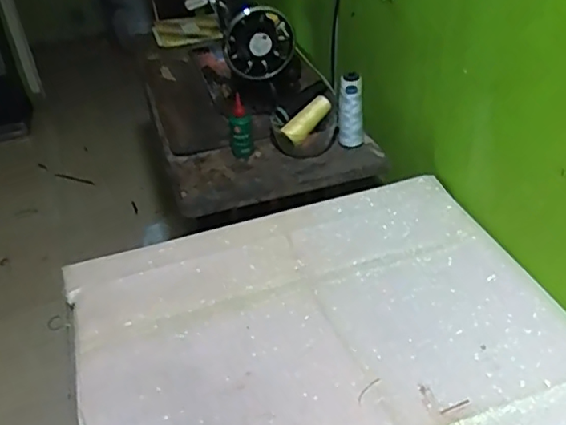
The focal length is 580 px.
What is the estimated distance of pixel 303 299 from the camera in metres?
0.778

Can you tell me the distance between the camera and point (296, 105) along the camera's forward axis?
1.031 meters

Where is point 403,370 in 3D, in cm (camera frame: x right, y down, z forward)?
(14.1, 18.5, 68.0)

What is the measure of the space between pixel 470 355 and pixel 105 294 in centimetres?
48.7

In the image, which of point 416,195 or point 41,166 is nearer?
point 416,195

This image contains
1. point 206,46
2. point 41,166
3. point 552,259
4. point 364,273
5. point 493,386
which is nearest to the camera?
point 493,386

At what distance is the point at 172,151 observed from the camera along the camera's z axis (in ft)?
3.588

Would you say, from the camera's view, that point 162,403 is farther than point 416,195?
No

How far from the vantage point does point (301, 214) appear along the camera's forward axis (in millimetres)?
911

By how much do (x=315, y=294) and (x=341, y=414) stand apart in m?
0.182

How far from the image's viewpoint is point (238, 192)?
978 mm

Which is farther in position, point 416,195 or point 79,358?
point 416,195

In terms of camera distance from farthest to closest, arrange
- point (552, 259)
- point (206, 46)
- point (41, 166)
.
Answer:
point (41, 166)
point (206, 46)
point (552, 259)

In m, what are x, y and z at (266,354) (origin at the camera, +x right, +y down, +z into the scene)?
(-0.020, 0.174, 0.713)

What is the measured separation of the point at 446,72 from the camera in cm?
88.3

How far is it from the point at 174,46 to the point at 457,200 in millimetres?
811

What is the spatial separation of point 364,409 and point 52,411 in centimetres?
113.0

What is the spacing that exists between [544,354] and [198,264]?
0.463 m

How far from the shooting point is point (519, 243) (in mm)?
781

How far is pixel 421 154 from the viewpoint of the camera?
3.221ft

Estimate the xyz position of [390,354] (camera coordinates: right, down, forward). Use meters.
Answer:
(0.129, 0.171, 0.701)

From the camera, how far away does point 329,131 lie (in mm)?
1033

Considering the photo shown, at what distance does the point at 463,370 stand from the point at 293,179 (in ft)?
1.487
